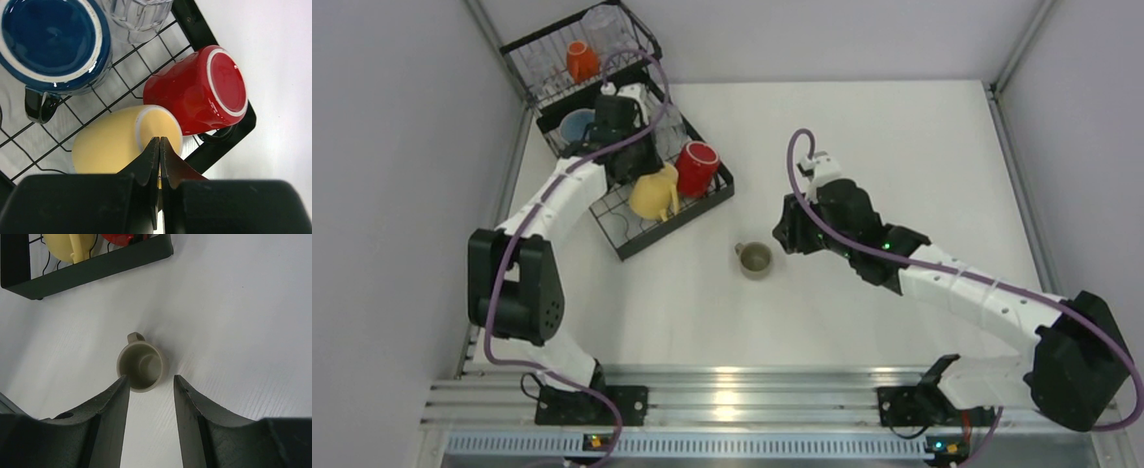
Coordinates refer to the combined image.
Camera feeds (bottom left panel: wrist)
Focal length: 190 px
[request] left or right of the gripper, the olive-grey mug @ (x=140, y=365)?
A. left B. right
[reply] A. left
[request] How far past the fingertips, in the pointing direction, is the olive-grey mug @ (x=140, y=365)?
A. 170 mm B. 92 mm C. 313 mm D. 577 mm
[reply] B. 92 mm
